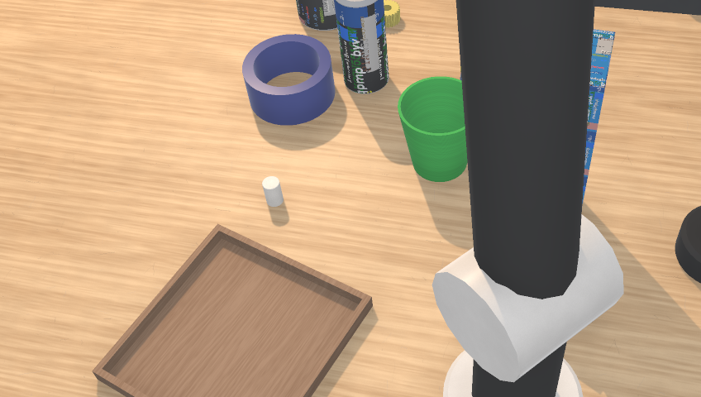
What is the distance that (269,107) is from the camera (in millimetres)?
969

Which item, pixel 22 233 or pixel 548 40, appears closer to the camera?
pixel 548 40

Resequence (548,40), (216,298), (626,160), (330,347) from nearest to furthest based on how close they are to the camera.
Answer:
1. (548,40)
2. (330,347)
3. (216,298)
4. (626,160)

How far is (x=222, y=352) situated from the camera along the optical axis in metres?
0.803

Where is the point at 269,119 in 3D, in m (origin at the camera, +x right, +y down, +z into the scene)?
(-0.093, -0.090, 0.987)

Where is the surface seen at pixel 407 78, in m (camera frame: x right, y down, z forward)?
(0.067, -0.142, 1.018)

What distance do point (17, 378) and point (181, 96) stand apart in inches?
15.04

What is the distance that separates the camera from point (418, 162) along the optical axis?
35.34 inches

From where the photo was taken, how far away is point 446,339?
2.608 feet

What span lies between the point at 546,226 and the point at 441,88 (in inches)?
16.51

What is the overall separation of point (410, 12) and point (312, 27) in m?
0.125

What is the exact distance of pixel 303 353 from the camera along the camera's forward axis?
0.795 meters

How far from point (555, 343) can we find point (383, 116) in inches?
18.43

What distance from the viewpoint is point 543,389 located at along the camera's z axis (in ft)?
2.126

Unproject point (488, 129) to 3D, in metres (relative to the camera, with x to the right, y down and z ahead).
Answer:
(0.073, -0.036, 0.457)

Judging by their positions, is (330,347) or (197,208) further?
(197,208)

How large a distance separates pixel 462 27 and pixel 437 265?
1.459 ft

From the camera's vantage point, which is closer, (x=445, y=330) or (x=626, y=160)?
(x=445, y=330)

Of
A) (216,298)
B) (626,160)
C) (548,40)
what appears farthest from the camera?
(626,160)

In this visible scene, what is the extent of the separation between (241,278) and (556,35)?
0.517 metres

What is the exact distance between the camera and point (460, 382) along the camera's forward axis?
72.9cm

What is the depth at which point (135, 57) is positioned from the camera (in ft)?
3.555

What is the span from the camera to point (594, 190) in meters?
0.889
